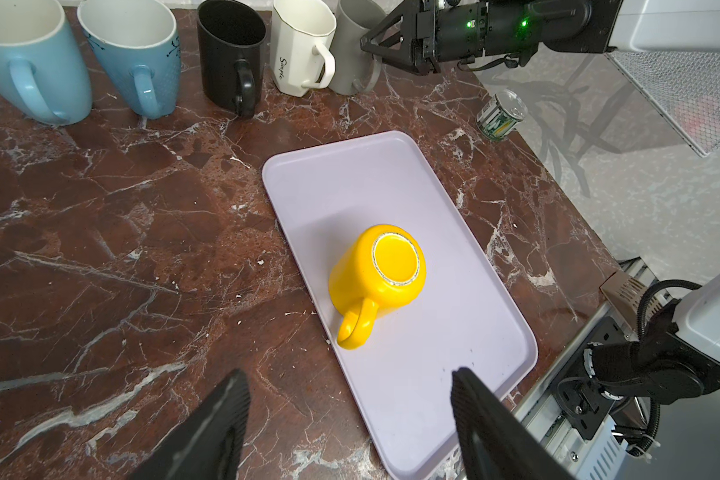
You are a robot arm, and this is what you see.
Measured along the approach axis, the fingertips are short of the yellow mug at [376, 278] by 157mm.
In the gripper's forward direction, the gap from the tips to the white mug at [296, 57] measures 385mm.
For alignment with the white mug at [296, 57], the direction of travel is left.
The black mug at [229, 25] is positioned to the gripper's left.
The approach depth from the fingertips to the black mug at [229, 25] is about 388mm.
Measured left/right from the fingertips, the yellow mug at [376, 278] sits 27mm to the right.
